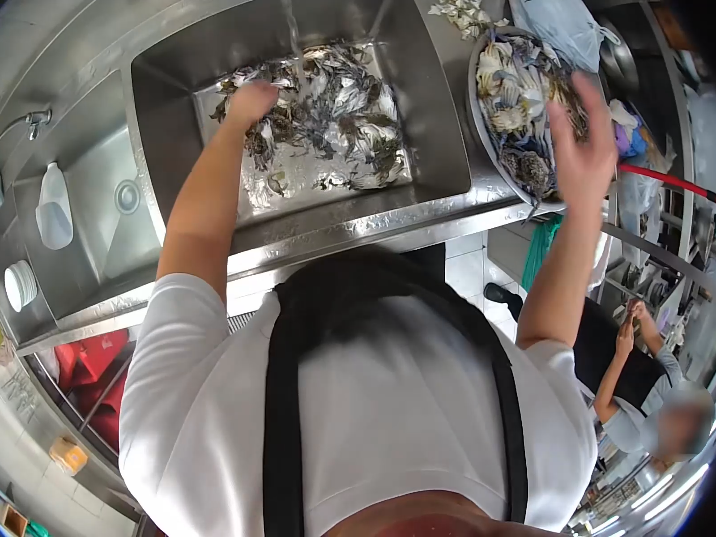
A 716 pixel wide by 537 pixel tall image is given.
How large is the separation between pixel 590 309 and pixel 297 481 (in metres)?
1.19

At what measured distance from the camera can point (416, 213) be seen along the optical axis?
50.8 centimetres

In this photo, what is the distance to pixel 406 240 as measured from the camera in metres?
0.50

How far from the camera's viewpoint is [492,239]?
4.716 feet

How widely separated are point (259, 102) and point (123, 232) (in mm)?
667

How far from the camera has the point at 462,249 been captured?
1.48m

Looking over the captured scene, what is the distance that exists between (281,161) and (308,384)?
73.2 centimetres

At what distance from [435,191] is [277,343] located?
29.94 inches

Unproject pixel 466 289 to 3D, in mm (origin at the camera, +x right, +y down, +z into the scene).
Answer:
(677, 128, 1624)

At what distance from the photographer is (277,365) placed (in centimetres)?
18.5

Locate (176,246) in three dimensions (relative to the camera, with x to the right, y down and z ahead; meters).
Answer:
(-0.199, -0.025, 0.256)

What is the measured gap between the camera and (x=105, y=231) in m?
0.63

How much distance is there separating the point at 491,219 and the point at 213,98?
0.84m

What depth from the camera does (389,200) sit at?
2.706 ft

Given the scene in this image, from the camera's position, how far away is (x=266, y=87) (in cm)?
41.5

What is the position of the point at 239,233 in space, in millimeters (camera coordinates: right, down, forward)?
(-382, -113, 828)

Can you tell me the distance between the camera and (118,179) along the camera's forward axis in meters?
0.60
